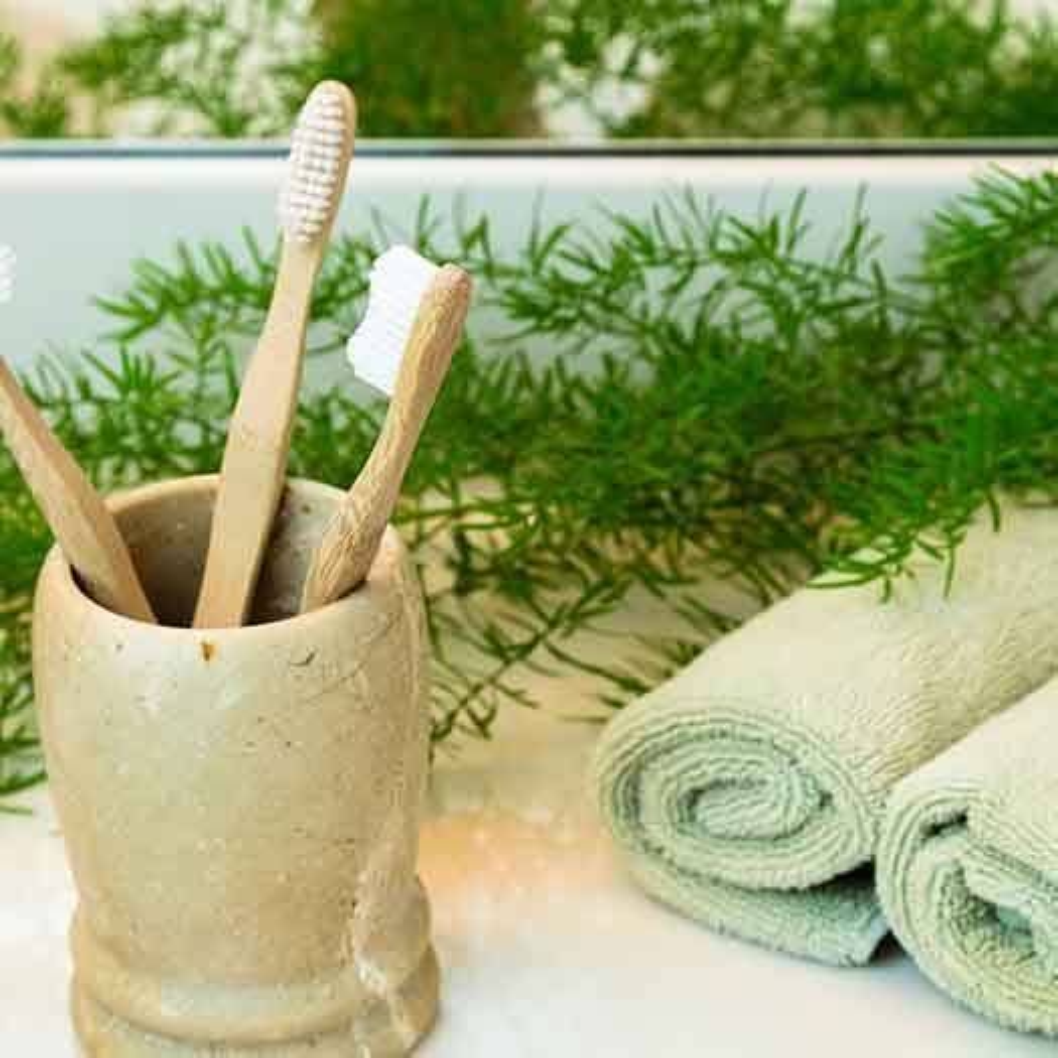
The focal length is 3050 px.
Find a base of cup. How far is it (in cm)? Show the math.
Location: (345, 1040)
Opposite edges: (79, 1040), (434, 1020)
Size in pixels = √((434 - 79)² + (1040 - 1020)²) = 356 px
Physical size ≈ 6.8 cm
Depth = focal length × physical size / size in pixels = 3050 × 6.8 / 356 = 58.3 cm
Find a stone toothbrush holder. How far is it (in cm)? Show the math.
Location: (238, 799)
Opposite edges: (206, 480), (271, 1056)
Size in pixels = √((271 - 206)² + (1056 - 480)²) = 580 px
Physical size ≈ 10.5 cm
Depth = focal length × physical size / size in pixels = 3050 × 10.5 / 580 = 55.2 cm
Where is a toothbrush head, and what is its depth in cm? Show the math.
Location: (319, 162)
Opposite edges: (301, 242), (337, 81)
Size in pixels = √((337 - 301)² + (242 - 81)²) = 165 px
Physical size ≈ 3.0 cm
Depth = focal length × physical size / size in pixels = 3050 × 3.0 / 165 = 55.5 cm
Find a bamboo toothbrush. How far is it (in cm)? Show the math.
Location: (275, 359)
Opposite edges: (218, 625), (335, 81)
Size in pixels = √((335 - 218)² + (625 - 81)²) = 556 px
Physical size ≈ 10.5 cm
Depth = focal length × physical size / size in pixels = 3050 × 10.5 / 556 = 57.6 cm
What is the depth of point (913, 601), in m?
0.64
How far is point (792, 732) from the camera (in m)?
0.60
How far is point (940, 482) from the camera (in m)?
0.67
